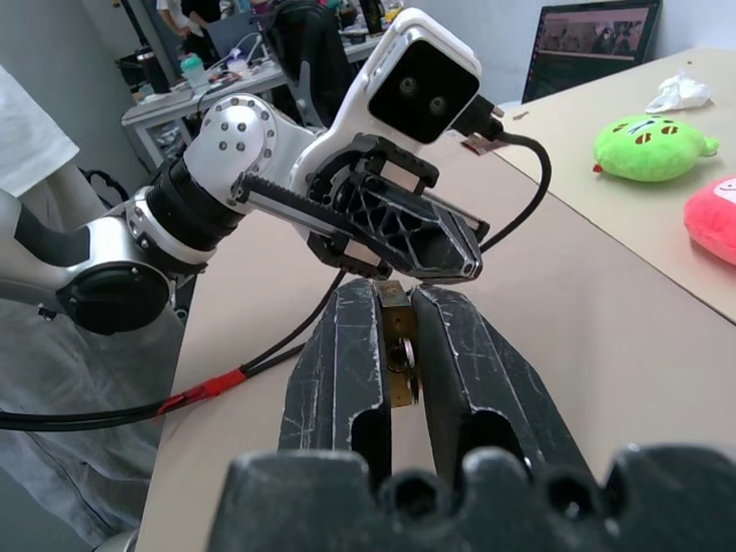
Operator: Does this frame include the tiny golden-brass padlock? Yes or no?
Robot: Yes
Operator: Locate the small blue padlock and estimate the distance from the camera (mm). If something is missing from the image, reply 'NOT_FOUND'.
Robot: NOT_FOUND
